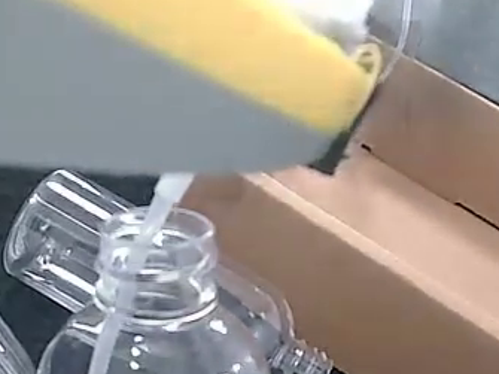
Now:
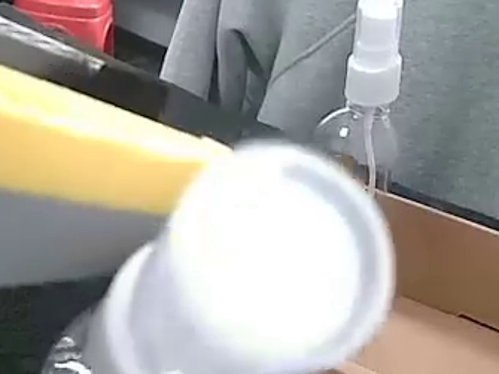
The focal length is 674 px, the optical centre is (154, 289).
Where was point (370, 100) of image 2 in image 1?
out of view
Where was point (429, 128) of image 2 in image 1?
[458, 4]
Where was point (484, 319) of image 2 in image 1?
[481, 211]
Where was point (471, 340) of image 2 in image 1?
[464, 230]
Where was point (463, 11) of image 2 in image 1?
out of view
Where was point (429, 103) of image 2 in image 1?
out of view
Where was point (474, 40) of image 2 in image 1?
out of view
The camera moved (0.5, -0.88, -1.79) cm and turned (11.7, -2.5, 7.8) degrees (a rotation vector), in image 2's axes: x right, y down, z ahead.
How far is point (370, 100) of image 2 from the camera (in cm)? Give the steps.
Match in image 1: out of view, so can't triangulate
Depth ≈ 30.9 cm
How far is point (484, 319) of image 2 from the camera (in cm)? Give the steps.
Match in image 1: (481, 211)
Lens distortion: small
With the camera's turn undone = (481, 211) rotated by (-11.7, 2.5, -7.8) degrees = (510, 302)
Shift in x = 510 - 484 = 26 px
Pixels from centre = 510 - 154 = 356 px
Depth = (focal length · move right - pixels from centre · move ahead) / shift = (674 · 0.5 - 356 · (-1.79)) / 26 = (337 - (-637.24)) / 26 = 974.24 / 26 = 37.5 cm
